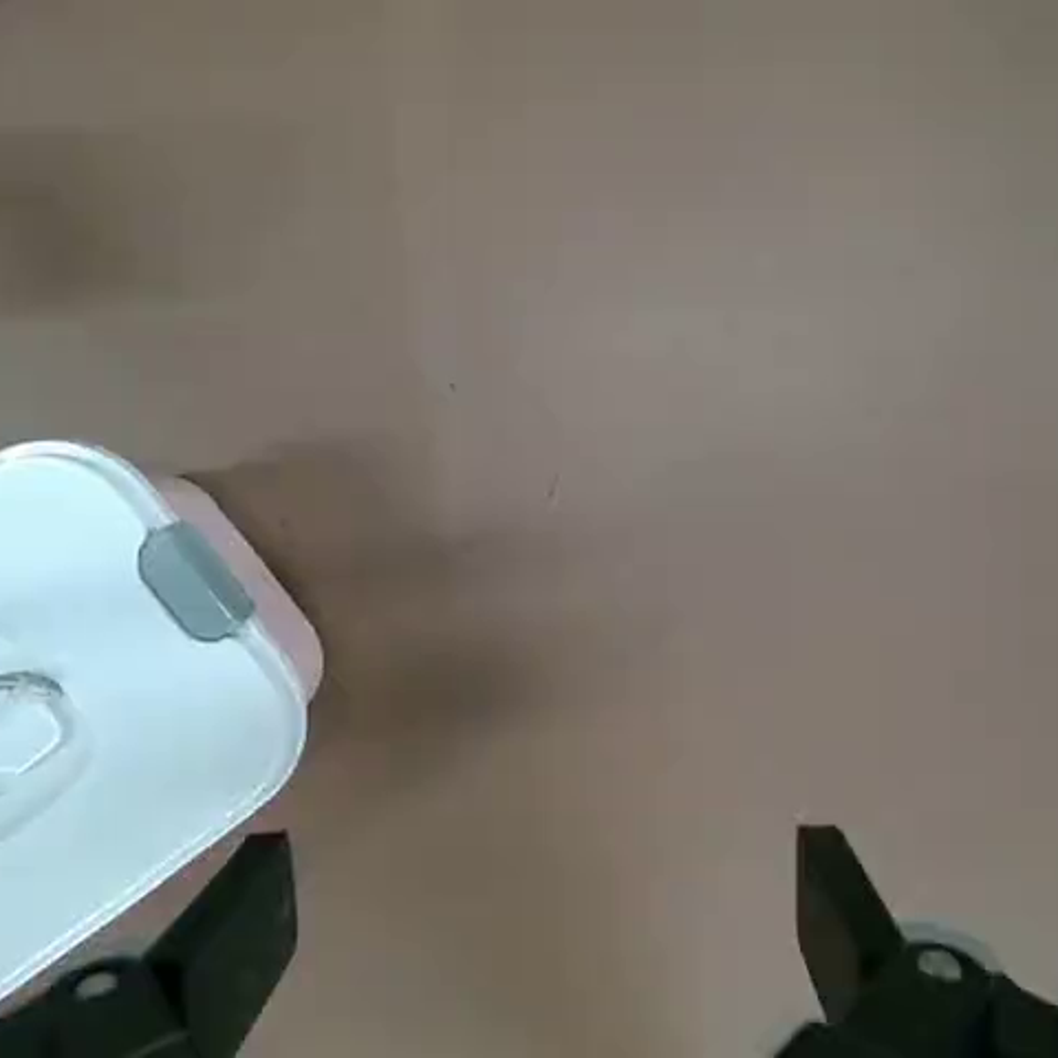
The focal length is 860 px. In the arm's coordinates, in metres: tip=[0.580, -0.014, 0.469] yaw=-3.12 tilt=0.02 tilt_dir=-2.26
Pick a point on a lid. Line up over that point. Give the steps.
Lid: pixel (100, 706)
Going straight down, the gripper lands at: (581, 546)
Error right in the picture ≈ -0.266 m
Error up in the picture ≈ -0.069 m
Picture right, in the arm's axes = (cos(yaw), sin(yaw)) = (cos(-3.12), sin(-3.12)) = (-1.000, -0.022)
Picture up, in the arm's axes = (-sin(yaw), cos(yaw)) = (0.022, -1.000)
Move = error right · picture right + error up · picture up = -0.266 · (-1.000, -0.022) + (-0.069) · (0.022, -1.000) = (0.264, 0.075) m
Target = tip + move = (0.580, -0.014) + (0.264, 0.075) = (0.844, 0.061) m
Length of the move = √(0.264² + 0.075²) = 0.274 m
Lined up before the move (within 0.02 m)? 0.274 ≥ 0.02, so no
